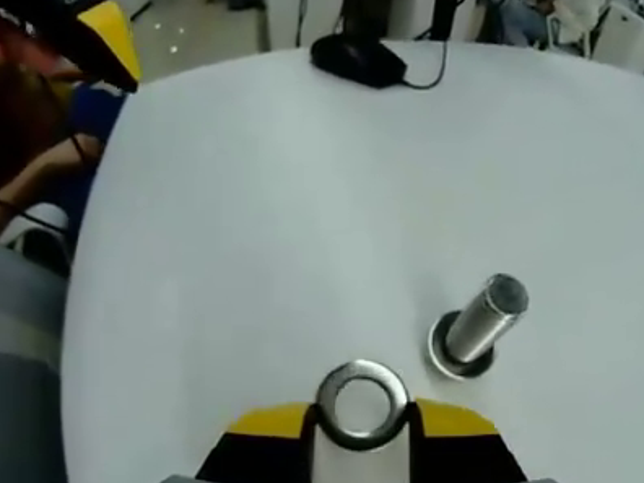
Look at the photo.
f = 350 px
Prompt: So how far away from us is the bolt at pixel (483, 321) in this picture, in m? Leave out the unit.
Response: 0.117

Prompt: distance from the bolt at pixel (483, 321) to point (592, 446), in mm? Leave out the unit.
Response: 122

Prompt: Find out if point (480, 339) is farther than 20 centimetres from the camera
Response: No.

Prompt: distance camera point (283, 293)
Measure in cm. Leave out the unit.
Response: 19.1

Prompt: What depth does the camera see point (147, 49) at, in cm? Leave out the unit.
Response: 251.5

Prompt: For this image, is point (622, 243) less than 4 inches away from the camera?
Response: No.

